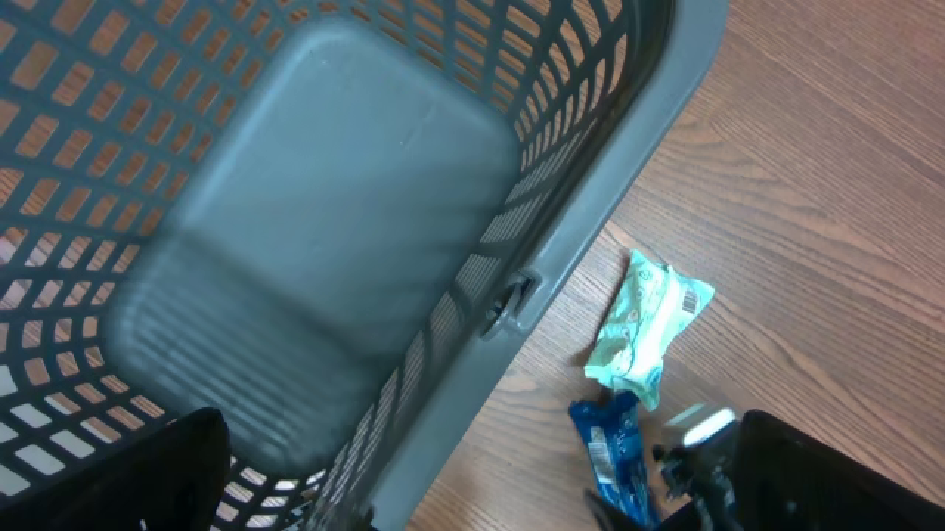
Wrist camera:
Operator: Along the line the hand is pointing, how far ahead of the fingertips does the blue packet at (606,422) lie in mm? Use a full sentence.
Robot: The forward distance from the fingertips along the gripper's pointing direction to the blue packet at (606,422) is 240 millimeters.
Operator: How far would my fingertips travel in a straight line to get to the green packet at (660,301) in mm? Use a full sentence.
Robot: The green packet at (660,301) sits 345 millimeters from the gripper's fingertips.
Operator: Along the approach direction, how far must the gripper still advance to reach the grey basket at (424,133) in mm? Use a full sentence.
Robot: Along the tool axis, the grey basket sits beyond the tool tip by 355 millimeters.
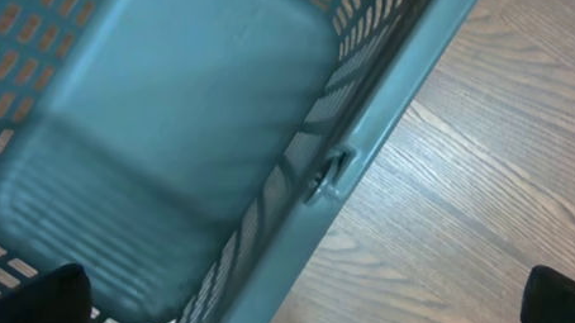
Operator: Along the line the hand is pointing, how far ahead of the fingertips does the grey basket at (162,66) lie in mm? Use a full sentence.
Robot: The forward distance from the fingertips along the gripper's pointing direction to the grey basket is 338 millimeters.
